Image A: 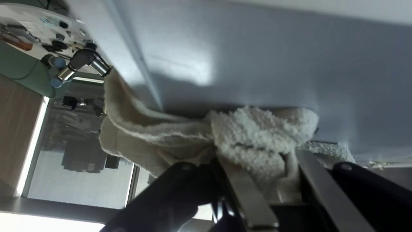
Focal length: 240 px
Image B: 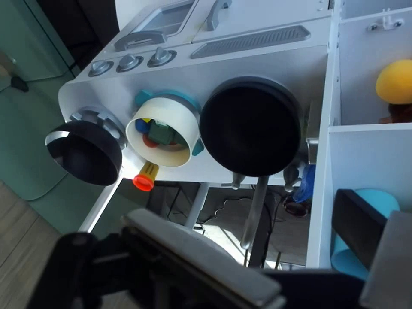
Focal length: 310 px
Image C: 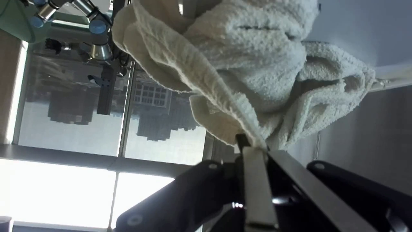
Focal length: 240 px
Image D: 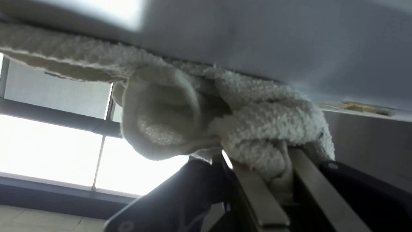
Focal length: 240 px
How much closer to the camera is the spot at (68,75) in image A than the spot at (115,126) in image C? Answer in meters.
1.83
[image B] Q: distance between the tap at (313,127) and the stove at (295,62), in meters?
0.11
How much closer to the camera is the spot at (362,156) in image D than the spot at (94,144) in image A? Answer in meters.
1.23
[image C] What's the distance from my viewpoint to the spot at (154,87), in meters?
3.33
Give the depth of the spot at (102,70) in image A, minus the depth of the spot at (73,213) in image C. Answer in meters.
-1.49
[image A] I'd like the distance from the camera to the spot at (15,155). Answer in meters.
2.95
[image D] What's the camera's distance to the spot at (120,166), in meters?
3.25
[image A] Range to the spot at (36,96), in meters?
3.21
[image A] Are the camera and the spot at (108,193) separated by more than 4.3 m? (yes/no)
no
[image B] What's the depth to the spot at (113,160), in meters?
0.62
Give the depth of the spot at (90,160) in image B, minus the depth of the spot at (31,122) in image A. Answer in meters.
-2.44
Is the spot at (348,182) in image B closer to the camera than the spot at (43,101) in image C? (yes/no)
yes
